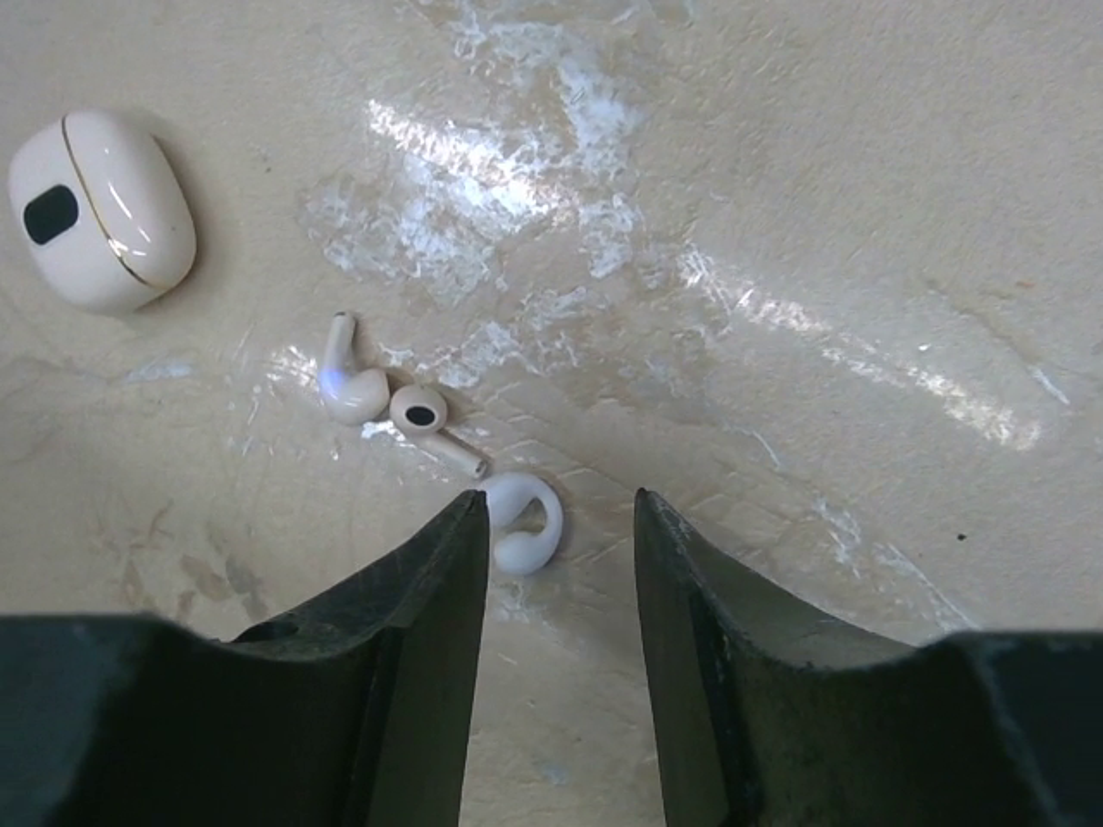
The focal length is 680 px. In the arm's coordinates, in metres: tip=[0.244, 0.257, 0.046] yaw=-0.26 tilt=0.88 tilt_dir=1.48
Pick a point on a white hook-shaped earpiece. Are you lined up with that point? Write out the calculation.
White hook-shaped earpiece: pixel (548, 516)
Where the gripper would land, going straight down: (586, 487)
Error right in the picture: about -0.009 m
Error up in the picture: about -0.008 m
Picture right, in the arm's axes = (cos(yaw), sin(yaw)) = (cos(-0.26), sin(-0.26)) = (0.966, -0.257)
Picture up, in the arm's axes = (-sin(yaw), cos(yaw)) = (0.257, 0.966)
Move = error right * picture right + error up * picture up = -0.009 * (0.966, -0.257) + (-0.008) * (0.257, 0.966) = (-0.011, -0.005) m
New position = tip + move = (0.244, 0.257) + (-0.011, -0.005) = (0.233, 0.252) m
Distance to move = sqrt((-0.011)^2 + (-0.005)^2) = 0.012 m
Lined up (within 0.02 m)? 0.012 < 0.02, so yes
